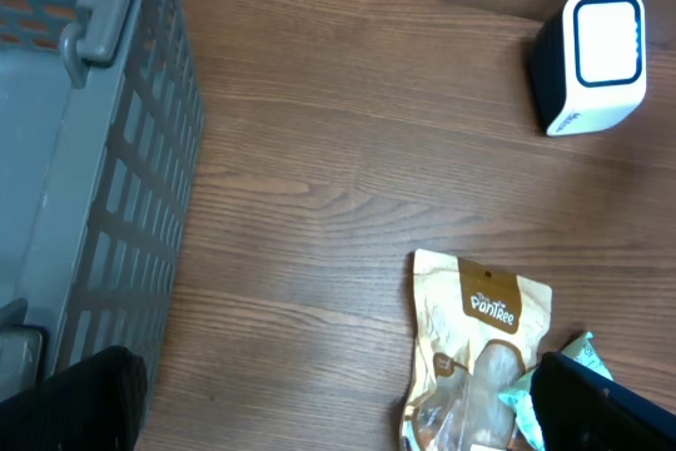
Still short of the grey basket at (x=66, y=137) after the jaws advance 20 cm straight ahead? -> no
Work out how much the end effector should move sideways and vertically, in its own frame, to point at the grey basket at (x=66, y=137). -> 10.4 cm left / 3.4 cm up
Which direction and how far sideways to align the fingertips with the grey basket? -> 10.4 cm left
